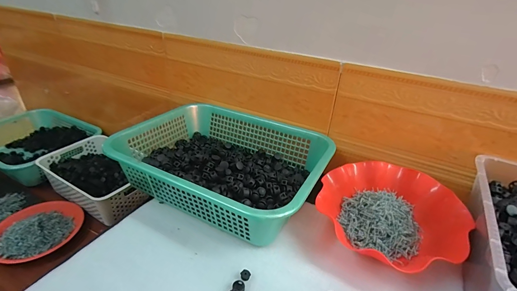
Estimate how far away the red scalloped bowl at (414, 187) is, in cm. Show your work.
Opposite edges: (321, 182), (469, 247)
Real span ~ 28.0 cm
Apparent span = sqrt((469 - 321)**2 + (247 - 182)**2) = 162 px
Focal length ~ 280 px
Depth = focal length * real span / apparent span = 280 * 28.0 / 162 = 48.4 cm
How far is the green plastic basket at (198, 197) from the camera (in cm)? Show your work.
Opposite edges: (117, 131), (293, 215)
Real span ~ 39.4 cm
Apparent span = sqrt((293 - 117)**2 + (215 - 131)**2) = 195 px
Depth = focal length * real span / apparent span = 280 * 39.4 / 195 = 56.6 cm
